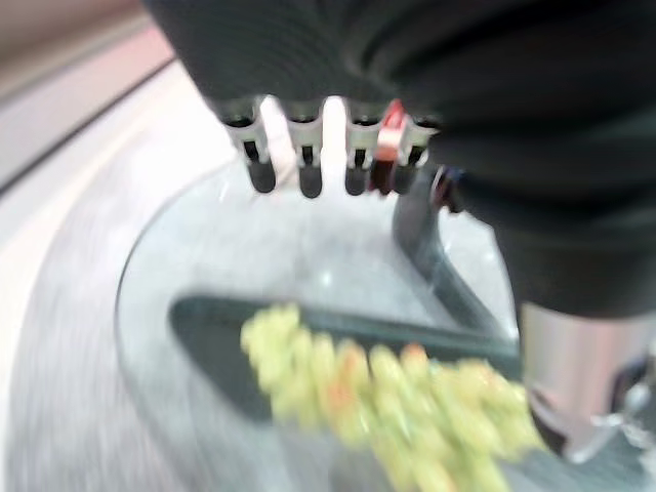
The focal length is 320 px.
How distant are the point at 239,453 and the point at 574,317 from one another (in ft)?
0.900

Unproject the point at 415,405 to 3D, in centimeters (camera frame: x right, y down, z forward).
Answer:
(4.5, 7.9, 18.0)

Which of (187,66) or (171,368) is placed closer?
(187,66)

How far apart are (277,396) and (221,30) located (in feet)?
0.693

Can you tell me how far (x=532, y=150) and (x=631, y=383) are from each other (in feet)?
0.169

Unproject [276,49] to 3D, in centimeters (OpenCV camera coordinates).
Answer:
(-1.3, -4.6, 6.8)

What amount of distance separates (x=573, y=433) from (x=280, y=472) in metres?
0.236

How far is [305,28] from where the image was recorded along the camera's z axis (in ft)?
0.203

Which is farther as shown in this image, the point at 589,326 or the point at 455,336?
the point at 455,336

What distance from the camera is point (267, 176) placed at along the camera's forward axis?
14.2cm

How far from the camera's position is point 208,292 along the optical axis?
36.2 centimetres

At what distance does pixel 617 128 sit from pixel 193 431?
1.053 ft

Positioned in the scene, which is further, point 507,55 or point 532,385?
point 532,385

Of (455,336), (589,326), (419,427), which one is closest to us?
(589,326)

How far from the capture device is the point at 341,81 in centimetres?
7.6

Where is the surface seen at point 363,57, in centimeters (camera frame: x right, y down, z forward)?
(0.5, -3.9, 6.1)

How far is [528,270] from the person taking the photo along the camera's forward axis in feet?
0.240

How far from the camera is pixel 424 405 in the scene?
0.180 m

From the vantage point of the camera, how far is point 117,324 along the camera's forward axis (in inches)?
13.43

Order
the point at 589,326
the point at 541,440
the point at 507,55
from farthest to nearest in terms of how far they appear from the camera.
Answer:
the point at 541,440 > the point at 589,326 > the point at 507,55

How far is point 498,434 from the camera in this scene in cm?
16.8

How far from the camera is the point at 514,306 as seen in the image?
0.257ft

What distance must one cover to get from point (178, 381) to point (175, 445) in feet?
0.179
